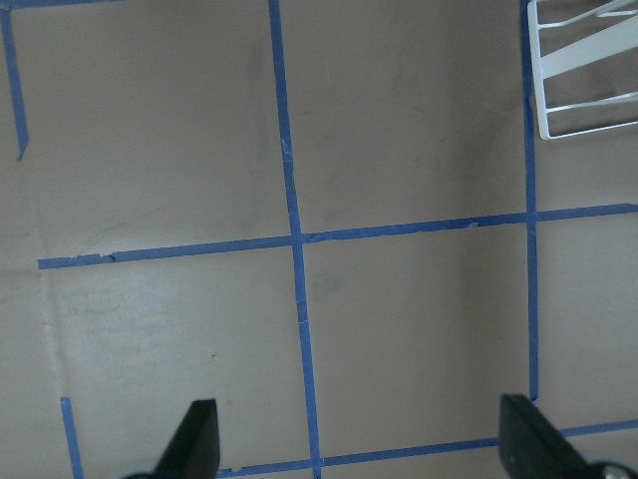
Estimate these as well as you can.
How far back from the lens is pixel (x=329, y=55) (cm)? Close to 43.4 centimeters.
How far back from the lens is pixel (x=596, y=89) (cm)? Close to 45.4 centimeters.
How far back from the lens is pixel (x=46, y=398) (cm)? Close to 46.3 centimeters.
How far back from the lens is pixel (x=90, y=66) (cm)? Close to 42.3 centimeters.
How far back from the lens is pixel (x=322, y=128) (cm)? Close to 44.3 centimeters.
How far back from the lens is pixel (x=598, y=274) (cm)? Close to 48.1 centimeters.
